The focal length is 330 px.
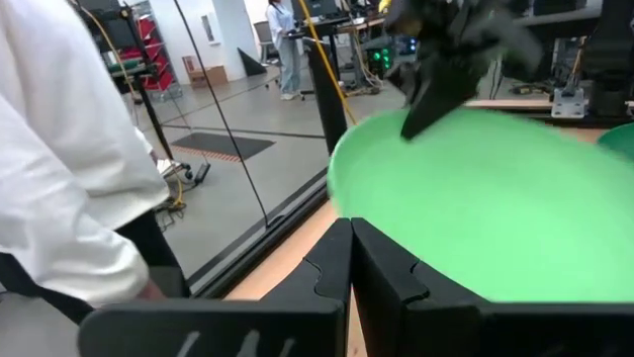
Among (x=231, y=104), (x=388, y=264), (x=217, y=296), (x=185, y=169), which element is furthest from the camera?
(x=231, y=104)

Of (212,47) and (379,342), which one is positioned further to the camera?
(212,47)

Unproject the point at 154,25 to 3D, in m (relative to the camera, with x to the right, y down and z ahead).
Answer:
(-2.710, -2.542, 5.466)

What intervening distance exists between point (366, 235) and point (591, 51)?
68.2 cm

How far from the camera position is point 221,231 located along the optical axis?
6.951 ft

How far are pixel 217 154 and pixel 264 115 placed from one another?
1.172 metres

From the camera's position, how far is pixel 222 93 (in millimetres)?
5961

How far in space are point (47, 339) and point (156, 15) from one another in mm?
5402

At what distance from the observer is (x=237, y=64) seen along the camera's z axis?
641.9 cm

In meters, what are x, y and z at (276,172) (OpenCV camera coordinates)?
(-0.339, -0.050, 2.769)

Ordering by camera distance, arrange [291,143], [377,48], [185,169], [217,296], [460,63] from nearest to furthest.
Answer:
1. [460,63]
2. [217,296]
3. [185,169]
4. [291,143]
5. [377,48]

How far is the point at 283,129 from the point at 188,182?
1270 millimetres

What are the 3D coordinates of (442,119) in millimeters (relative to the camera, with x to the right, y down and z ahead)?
(117, -54, 303)

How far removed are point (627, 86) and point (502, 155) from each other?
496mm

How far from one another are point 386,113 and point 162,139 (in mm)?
3075

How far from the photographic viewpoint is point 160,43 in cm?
550.6

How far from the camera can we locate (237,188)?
2627 mm

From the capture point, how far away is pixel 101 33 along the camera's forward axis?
7.357 feet

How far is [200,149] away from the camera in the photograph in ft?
12.013

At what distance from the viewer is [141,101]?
2.522 meters

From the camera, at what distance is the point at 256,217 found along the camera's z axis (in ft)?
7.203

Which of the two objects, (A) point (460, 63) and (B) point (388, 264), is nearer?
(B) point (388, 264)

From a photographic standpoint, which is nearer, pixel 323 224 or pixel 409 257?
pixel 409 257
